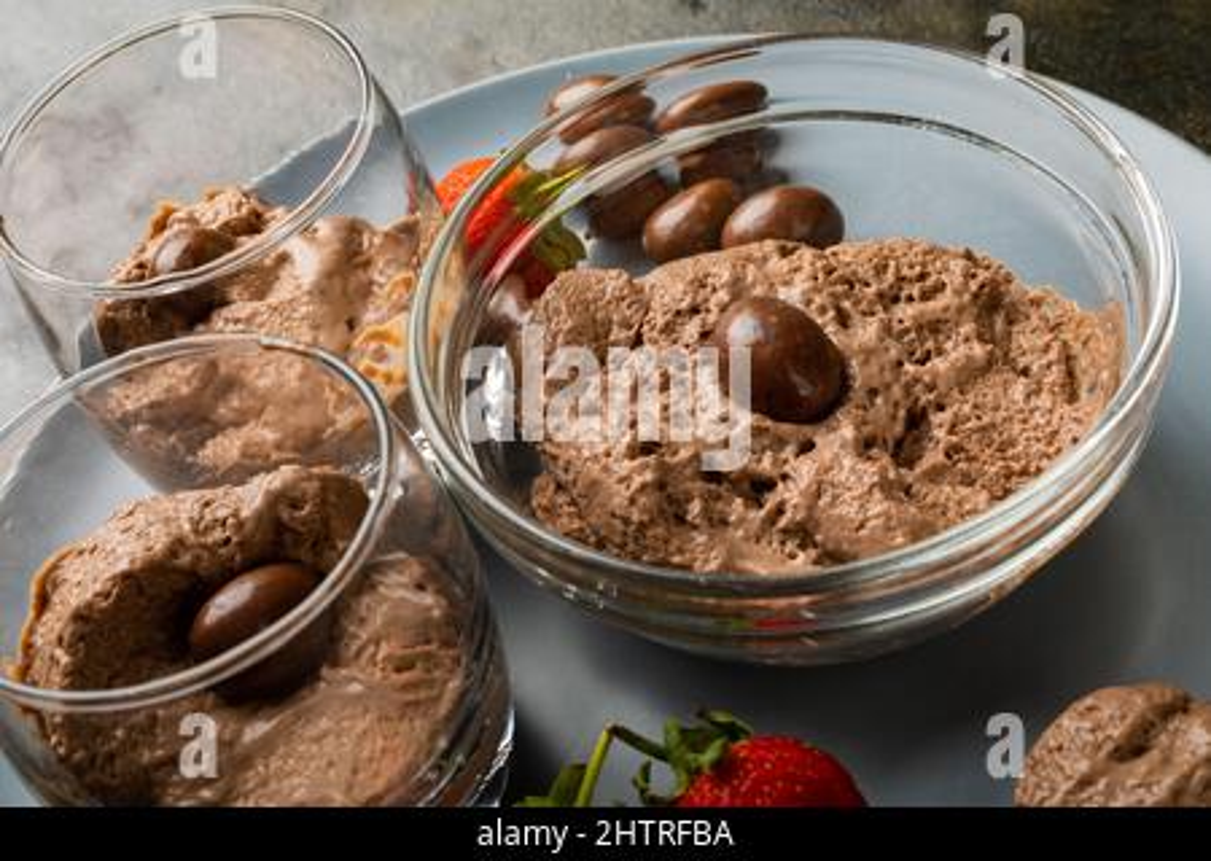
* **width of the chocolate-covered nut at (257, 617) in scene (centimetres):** 2
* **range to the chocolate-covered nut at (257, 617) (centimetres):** 42
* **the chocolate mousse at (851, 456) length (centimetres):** 10
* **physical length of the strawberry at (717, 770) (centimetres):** 5
